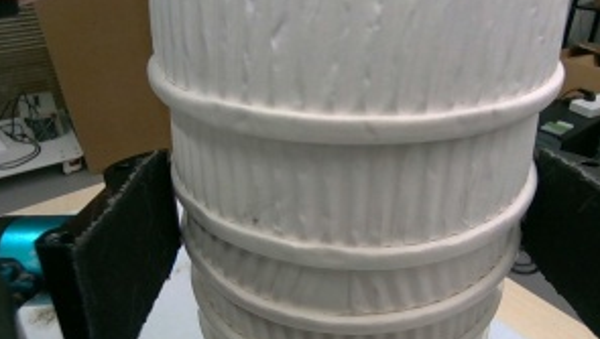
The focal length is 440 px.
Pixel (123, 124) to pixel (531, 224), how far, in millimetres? 1947mm
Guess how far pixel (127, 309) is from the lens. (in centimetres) 7.8cm
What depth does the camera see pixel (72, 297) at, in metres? 0.066m
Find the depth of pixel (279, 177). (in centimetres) 6.1cm
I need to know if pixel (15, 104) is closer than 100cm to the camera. No
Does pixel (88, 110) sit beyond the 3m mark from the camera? No
